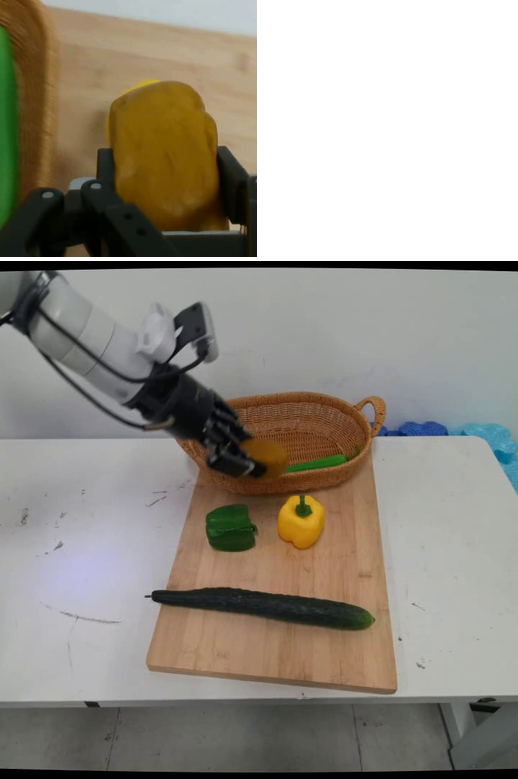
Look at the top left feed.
(1) 10cm — is point (125, 145) closer than that to the camera?
Solution: No
(2) the camera and the brownish-yellow potato at (163, 154) less than 30cm apart?
Solution: Yes
(3) Quick one: depth of point (203, 201)? Measure in cm. Leave out the unit.
Solution: 16.1
(4) I want the one farther from the camera, point (214, 163) or point (199, 15).
Solution: point (199, 15)
(5) Which of the two, point (225, 183) or point (142, 72), is further from the camera?
Solution: point (142, 72)
(6) Camera distance of point (35, 54)? Measure in cm. Leave out the unit.
Solution: 38.6
(7) Can you measure the brownish-yellow potato at (163, 154) to point (203, 201)? Measure in cm. Leave out the unit.
Solution: 2.4
